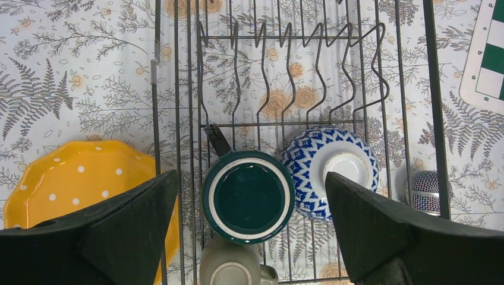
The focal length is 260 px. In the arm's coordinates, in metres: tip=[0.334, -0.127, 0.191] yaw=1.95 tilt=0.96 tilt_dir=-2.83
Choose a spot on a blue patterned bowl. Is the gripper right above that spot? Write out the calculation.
Blue patterned bowl: at (326, 149)
Where the gripper would land: (243, 174)
Gap right in the image: about 0.088 m
Gap up in the image: about 0.024 m
Image right, in the arm's axes = (cos(yaw), sin(yaw)) = (cos(1.95), sin(1.95)) = (-0.370, 0.929)
Image up, in the arm's axes = (-sin(yaw), cos(yaw)) = (-0.929, -0.370)
Move = gap right * image right + gap up * image up = 0.088 * (-0.370, 0.929) + 0.024 * (-0.929, -0.370) = (-0.055, 0.073) m
Target = tip + move = (0.334, -0.127) + (-0.055, 0.073) = (0.279, -0.054) m
Distance to move = sqrt((-0.055)^2 + 0.073^2) = 0.091 m
Lined up (within 0.02 m)? 0.091 >= 0.02, so no
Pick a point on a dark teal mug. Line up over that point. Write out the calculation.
Dark teal mug: at (247, 191)
Where the gripper would land: (243, 174)
Gap right in the image: about 0.004 m
Gap up in the image: about -0.014 m
Image right, in the arm's axes = (cos(yaw), sin(yaw)) = (cos(1.95), sin(1.95)) = (-0.370, 0.929)
Image up, in the arm's axes = (-sin(yaw), cos(yaw)) = (-0.929, -0.370)
Move = gap right * image right + gap up * image up = 0.004 * (-0.370, 0.929) + (-0.014) * (-0.929, -0.370) = (0.012, 0.009) m
Target = tip + move = (0.334, -0.127) + (0.012, 0.009) = (0.346, -0.118) m
Distance to move = sqrt(0.012^2 + 0.009^2) = 0.015 m
Already lined up (within 0.02 m)? 0.015 < 0.02, so yes
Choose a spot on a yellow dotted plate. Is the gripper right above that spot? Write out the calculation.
Yellow dotted plate: at (90, 170)
Where the gripper would land: (243, 174)
Gap right in the image: about -0.179 m
Gap up in the image: about 0.000 m
Image right, in the arm's axes = (cos(yaw), sin(yaw)) = (cos(1.95), sin(1.95)) = (-0.370, 0.929)
Image up, in the arm's axes = (-sin(yaw), cos(yaw)) = (-0.929, -0.370)
Move = gap right * image right + gap up * image up = -0.179 * (-0.370, 0.929) + 0.000 * (-0.929, -0.370) = (0.066, -0.166) m
Target = tip + move = (0.334, -0.127) + (0.066, -0.166) = (0.400, -0.293) m
Distance to move = sqrt(0.066^2 + (-0.166)^2) = 0.179 m
Lined up (within 0.02 m)? 0.179 >= 0.02, so no
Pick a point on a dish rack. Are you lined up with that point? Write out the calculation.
Dish rack: at (296, 29)
Where the gripper would land: (243, 174)
Gap right in the image: about 0.077 m
Gap up in the image: about 0.193 m
Image right, in the arm's axes = (cos(yaw), sin(yaw)) = (cos(1.95), sin(1.95)) = (-0.370, 0.929)
Image up, in the arm's axes = (-sin(yaw), cos(yaw)) = (-0.929, -0.370)
Move = gap right * image right + gap up * image up = 0.077 * (-0.370, 0.929) + 0.193 * (-0.929, -0.370) = (-0.208, 0.000) m
Target = tip + move = (0.334, -0.127) + (-0.208, 0.000) = (0.126, -0.127) m
Distance to move = sqrt((-0.208)^2 + 0.000^2) = 0.208 m
Lined up (within 0.02 m)? 0.208 >= 0.02, so no
